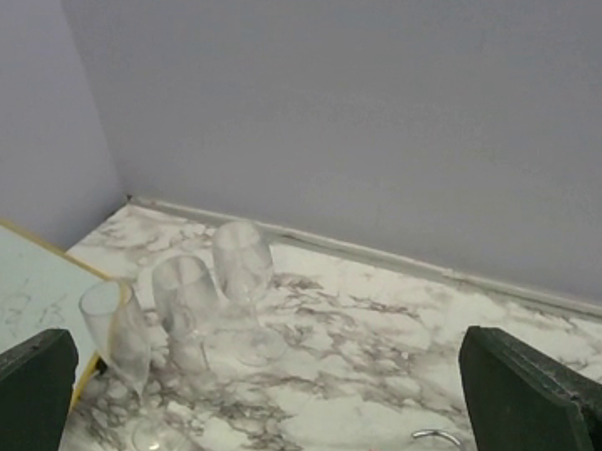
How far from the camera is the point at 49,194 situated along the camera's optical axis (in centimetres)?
107.9

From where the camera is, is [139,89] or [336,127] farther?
[139,89]

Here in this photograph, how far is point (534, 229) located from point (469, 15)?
0.28m

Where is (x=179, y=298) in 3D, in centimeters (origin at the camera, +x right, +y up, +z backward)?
(-12.6, -7.6, -68.2)

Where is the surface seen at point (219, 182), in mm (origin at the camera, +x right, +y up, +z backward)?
(-133, 69, -1083)

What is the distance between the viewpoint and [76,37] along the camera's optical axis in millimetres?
1058

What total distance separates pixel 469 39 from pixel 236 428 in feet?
1.67

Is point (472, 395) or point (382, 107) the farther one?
point (382, 107)

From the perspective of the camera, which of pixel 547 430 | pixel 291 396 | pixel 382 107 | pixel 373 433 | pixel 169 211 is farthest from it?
pixel 169 211

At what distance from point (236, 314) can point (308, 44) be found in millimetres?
355

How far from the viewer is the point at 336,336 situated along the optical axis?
845 millimetres

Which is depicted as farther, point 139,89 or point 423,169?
point 139,89

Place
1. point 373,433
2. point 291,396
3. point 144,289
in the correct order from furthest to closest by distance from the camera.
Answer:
point 144,289 > point 291,396 > point 373,433

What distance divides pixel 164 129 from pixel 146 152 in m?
0.08

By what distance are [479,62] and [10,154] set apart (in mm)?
691

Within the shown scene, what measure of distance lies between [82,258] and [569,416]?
1.04 m

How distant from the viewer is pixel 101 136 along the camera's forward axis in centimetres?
115.1

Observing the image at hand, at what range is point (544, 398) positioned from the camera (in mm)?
101

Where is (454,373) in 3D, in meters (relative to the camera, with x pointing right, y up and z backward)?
(0.181, -0.175, -0.771)

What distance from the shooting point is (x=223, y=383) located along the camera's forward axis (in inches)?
31.40

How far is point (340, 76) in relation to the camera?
2.799 ft

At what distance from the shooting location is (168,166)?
112.4 cm

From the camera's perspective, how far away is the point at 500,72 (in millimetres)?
747
